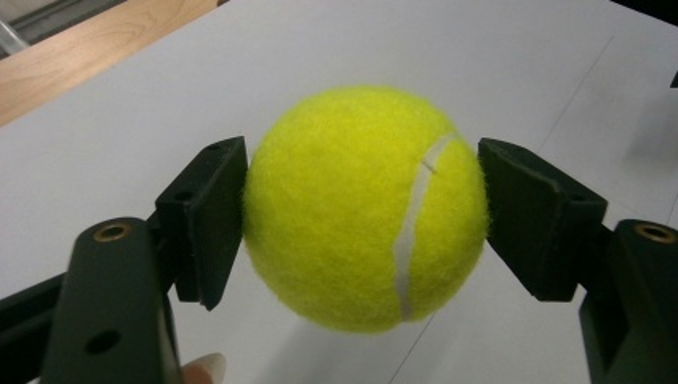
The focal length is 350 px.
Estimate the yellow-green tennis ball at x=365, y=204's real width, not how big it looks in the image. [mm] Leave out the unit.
66
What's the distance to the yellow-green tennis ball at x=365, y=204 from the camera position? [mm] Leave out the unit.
82
